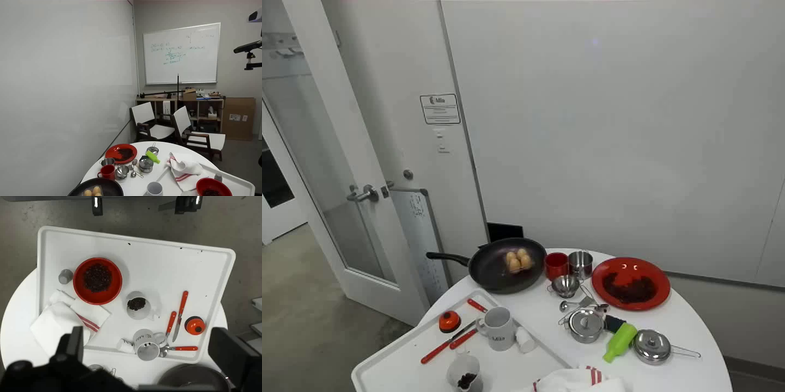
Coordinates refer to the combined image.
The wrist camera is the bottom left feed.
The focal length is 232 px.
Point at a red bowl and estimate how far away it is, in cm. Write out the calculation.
Position in the image: (101, 298)
Edges: (72, 281), (122, 281)
Size in pixels = 122 − 72 = 50 px
True size ≈ 16.9 cm
Distance from the camera = focal length × true size ÷ size in pixels = 232 × 16.9 ÷ 50 = 78.4 cm
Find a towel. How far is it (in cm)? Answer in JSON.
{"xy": [60, 321], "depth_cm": 81.8}
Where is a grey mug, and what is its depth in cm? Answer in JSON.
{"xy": [142, 337], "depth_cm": 86.7}
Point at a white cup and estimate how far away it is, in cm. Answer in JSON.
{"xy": [124, 345], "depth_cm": 89.8}
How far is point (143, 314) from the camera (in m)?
0.86
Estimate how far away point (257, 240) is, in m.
1.50
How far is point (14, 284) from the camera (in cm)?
167.6
